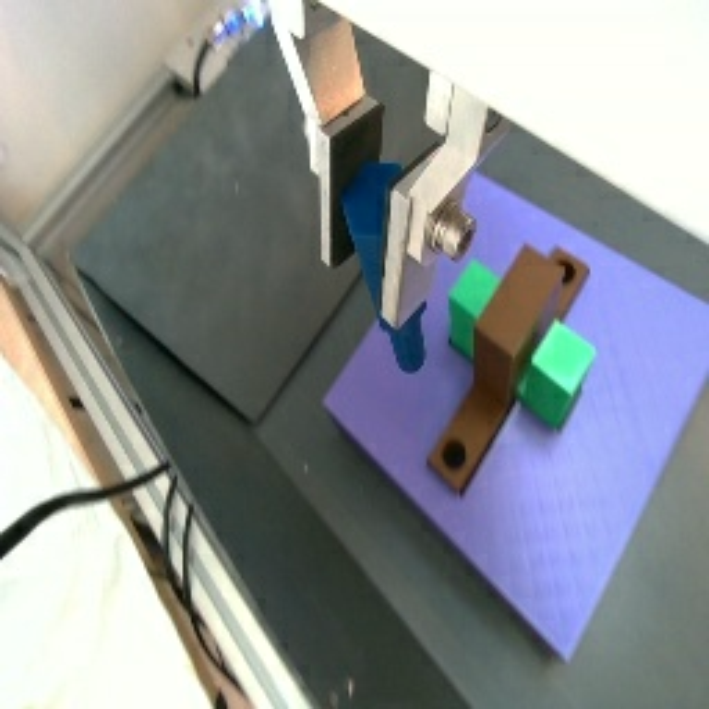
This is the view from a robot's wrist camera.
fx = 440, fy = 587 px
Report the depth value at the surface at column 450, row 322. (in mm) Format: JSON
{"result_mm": 380}

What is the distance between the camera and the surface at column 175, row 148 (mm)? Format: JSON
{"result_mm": 404}

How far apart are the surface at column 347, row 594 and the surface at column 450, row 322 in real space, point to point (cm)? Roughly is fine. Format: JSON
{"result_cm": 19}

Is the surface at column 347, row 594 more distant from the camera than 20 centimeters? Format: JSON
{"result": true}

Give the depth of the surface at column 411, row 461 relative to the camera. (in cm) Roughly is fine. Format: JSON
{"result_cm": 35}

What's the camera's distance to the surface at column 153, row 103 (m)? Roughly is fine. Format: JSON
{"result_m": 0.77}

